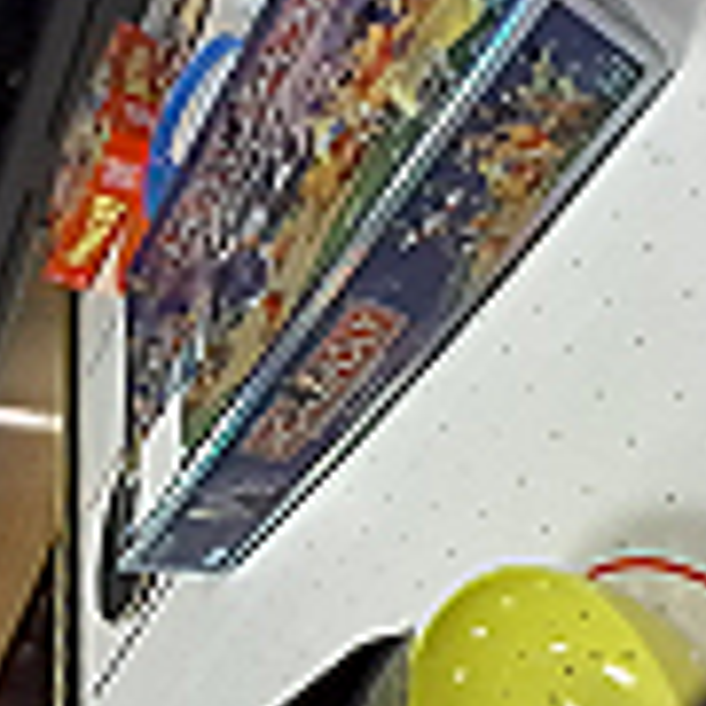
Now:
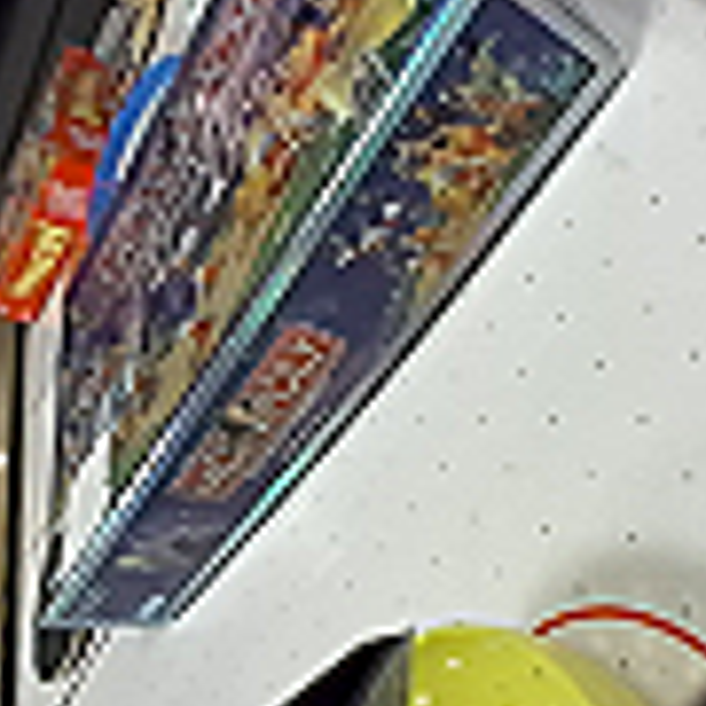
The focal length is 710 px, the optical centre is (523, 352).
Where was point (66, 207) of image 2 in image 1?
[119, 180]
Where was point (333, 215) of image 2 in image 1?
[403, 200]
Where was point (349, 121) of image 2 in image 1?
[419, 114]
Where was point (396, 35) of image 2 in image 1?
[461, 39]
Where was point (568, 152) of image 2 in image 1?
[615, 148]
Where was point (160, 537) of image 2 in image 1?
[228, 491]
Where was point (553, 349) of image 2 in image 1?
[598, 328]
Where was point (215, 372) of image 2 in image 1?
[286, 342]
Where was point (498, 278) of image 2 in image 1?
[547, 261]
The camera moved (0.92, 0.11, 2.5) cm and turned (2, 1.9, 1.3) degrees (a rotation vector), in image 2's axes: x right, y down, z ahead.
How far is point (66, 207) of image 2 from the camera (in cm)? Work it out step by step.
Match in image 1: (119, 180)
Lens distortion: small
With the camera's turn undone = (119, 180) rotated by (-2, -1.9, -1.3) degrees = (87, 212)
Shift in x = 87 - 66 = 21 px
Pixels from centre = 87 - 523 = -436 px
Depth = (focal length * move right - pixels from centre * move ahead) / shift = (710 * 0.92 - (-436) * 2.5) / 21 = (653.2 - (-1090)) / 21 = 1743.2 / 21 = 83.0 cm
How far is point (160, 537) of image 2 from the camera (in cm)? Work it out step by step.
Match in image 1: (228, 491)
Lens distortion: small
With the camera's turn undone = (228, 491) rotated by (-2, -1.9, -1.3) degrees = (201, 526)
Shift in x = 201 - 160 = 41 px
Pixels from centre = 201 - 523 = -322 px
Depth = (focal length * move right - pixels from centre * move ahead) / shift = (710 * 0.92 - (-322) * 2.5) / 41 = (653.2 - (-805)) / 41 = 1458.2 / 41 = 35.6 cm
